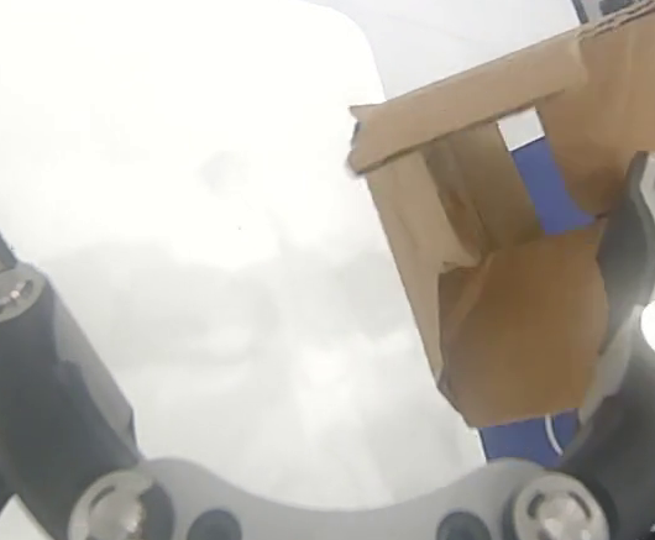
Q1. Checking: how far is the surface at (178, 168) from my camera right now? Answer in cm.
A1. 47.6 cm

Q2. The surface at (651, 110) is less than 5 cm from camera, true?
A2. No

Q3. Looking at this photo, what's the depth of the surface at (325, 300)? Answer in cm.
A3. 54.1 cm

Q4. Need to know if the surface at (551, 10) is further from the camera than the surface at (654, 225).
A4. Yes

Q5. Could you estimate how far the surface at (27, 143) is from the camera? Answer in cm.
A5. 40.3 cm

